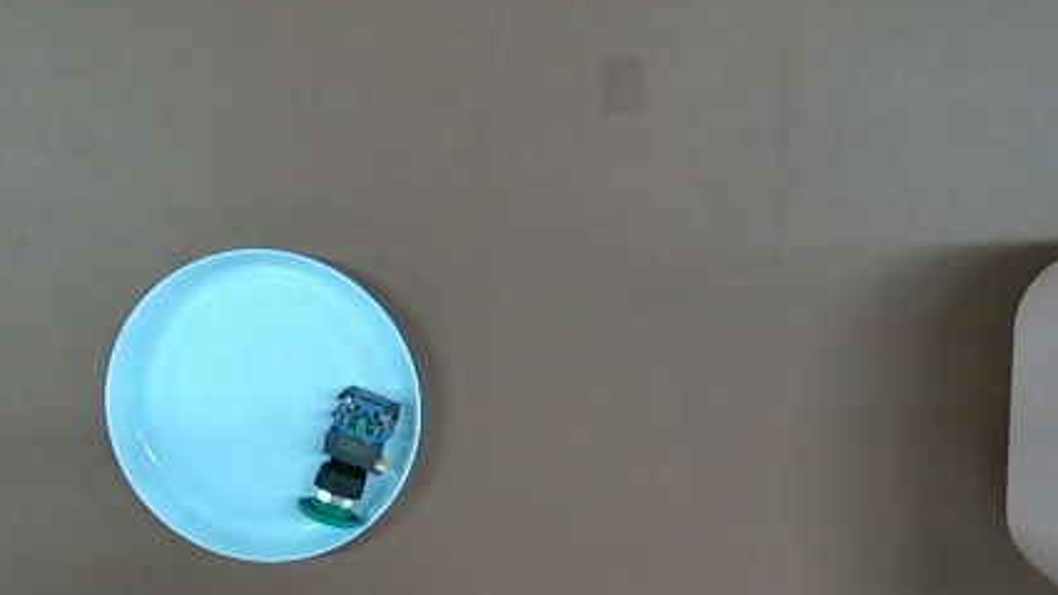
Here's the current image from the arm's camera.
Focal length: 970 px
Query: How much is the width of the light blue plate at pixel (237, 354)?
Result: About 18.6 cm, judging by the image.
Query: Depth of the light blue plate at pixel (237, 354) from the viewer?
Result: Somewhere near 56.9 cm.
